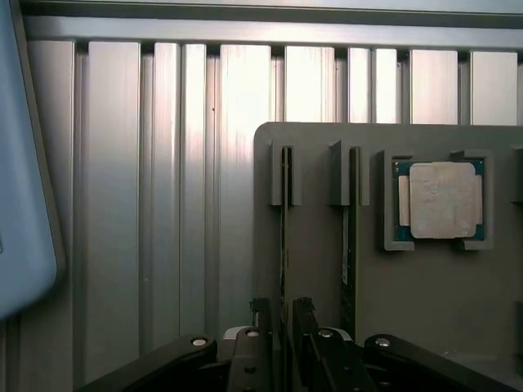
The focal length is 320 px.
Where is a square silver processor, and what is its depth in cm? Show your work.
Pixel: (445, 188)
Edge pixels: (445, 162), (445, 238)
Size in the image = 238 − 162 = 76 px
Real size ≈ 4.2 cm
Depth = focal length × real size ÷ size in the image = 320 × 4.2 ÷ 76 = 17.7 cm
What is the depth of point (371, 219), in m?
0.191
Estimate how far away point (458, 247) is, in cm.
19.0
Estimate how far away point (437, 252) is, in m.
0.193
